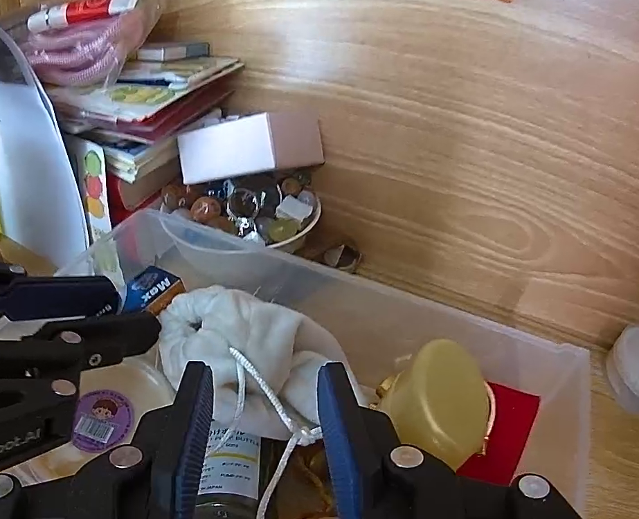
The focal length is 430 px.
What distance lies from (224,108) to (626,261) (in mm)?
318

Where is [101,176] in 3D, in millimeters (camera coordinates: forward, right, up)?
(243, -137, 55)

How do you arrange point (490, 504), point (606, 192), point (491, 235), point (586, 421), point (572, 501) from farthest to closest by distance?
point (491, 235) → point (606, 192) → point (586, 421) → point (572, 501) → point (490, 504)

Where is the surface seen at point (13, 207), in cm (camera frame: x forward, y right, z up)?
(29.7, -26.1, 4.8)

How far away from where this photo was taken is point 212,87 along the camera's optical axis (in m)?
0.280

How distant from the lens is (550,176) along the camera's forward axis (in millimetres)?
244

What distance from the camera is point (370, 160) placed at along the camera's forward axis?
0.293 meters

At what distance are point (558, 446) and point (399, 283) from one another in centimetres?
19.2

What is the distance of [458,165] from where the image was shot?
0.268m

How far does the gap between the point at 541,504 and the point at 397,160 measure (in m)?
0.249

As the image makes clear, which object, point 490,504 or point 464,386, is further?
point 464,386

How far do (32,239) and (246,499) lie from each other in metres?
0.298

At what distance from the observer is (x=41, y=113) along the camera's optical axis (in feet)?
0.693

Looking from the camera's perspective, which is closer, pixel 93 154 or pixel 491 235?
pixel 93 154

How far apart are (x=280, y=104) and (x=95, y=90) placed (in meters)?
0.131

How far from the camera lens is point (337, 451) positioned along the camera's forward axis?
0.284ft

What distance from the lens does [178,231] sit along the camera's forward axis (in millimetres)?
239

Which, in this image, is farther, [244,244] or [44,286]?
[244,244]

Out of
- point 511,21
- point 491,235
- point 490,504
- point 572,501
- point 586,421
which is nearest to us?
point 490,504

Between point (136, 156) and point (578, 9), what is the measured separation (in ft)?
0.930

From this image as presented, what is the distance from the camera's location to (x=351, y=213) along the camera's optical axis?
1.048 feet

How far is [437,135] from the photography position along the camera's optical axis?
264 mm

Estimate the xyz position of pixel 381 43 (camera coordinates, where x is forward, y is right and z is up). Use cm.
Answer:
(24.5, 4.2, 13.6)
